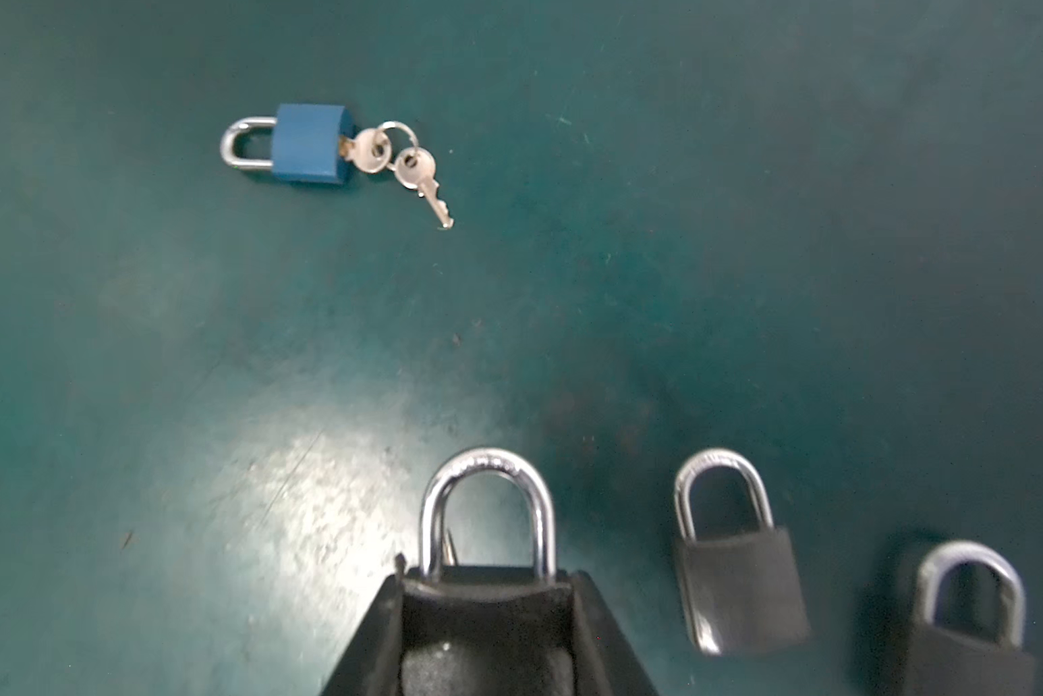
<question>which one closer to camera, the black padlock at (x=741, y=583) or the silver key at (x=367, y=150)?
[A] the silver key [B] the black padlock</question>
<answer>B</answer>
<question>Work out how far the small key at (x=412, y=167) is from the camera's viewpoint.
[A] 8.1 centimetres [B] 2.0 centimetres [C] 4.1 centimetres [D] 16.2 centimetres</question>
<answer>D</answer>
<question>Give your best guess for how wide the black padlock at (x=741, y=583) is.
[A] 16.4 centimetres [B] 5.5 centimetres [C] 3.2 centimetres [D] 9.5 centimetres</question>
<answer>C</answer>
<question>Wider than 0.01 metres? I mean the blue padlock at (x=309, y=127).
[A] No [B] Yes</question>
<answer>B</answer>
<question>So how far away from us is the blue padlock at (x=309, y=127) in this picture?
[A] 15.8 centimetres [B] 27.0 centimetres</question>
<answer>A</answer>
